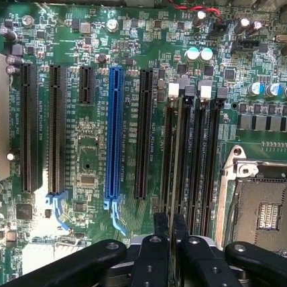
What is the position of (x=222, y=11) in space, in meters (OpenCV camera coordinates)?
(0.053, -0.089, 0.177)

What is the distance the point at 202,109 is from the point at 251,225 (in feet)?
0.303

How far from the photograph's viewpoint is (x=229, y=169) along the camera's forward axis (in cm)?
18.8

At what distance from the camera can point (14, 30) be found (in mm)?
181

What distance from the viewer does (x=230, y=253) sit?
100 millimetres

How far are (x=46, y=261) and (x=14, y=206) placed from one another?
1.86 inches

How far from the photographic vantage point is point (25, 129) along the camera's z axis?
7.18 inches

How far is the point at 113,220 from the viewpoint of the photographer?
0.588ft

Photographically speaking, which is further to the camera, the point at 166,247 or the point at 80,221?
the point at 80,221

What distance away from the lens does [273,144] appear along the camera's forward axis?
18.6cm

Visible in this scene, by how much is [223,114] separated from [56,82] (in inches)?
4.60

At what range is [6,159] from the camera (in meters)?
0.185

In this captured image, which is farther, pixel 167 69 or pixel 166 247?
pixel 167 69

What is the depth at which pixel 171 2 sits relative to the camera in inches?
6.88

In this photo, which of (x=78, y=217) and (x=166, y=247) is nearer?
(x=166, y=247)

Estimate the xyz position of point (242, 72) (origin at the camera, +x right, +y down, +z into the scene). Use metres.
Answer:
(0.068, -0.049, 0.182)

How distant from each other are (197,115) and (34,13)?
0.430ft
